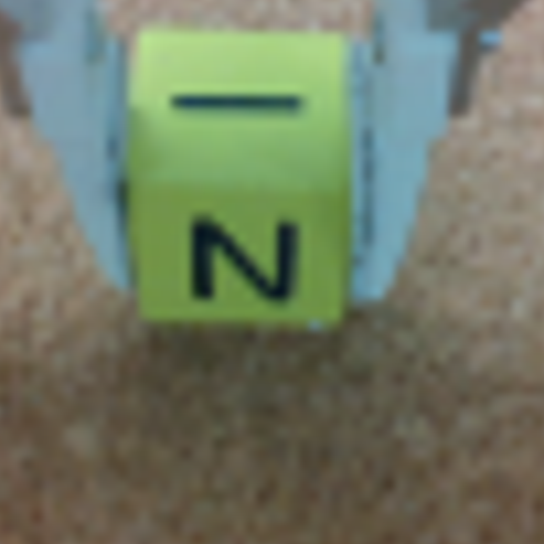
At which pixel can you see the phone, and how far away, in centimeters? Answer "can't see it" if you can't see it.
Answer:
can't see it
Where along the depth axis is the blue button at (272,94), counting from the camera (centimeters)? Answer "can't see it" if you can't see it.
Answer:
can't see it
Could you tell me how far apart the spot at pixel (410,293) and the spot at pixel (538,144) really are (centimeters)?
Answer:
4.8 cm
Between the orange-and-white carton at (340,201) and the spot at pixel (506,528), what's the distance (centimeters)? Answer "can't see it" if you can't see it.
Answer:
can't see it
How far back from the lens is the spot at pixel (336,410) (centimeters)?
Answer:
18.7 cm
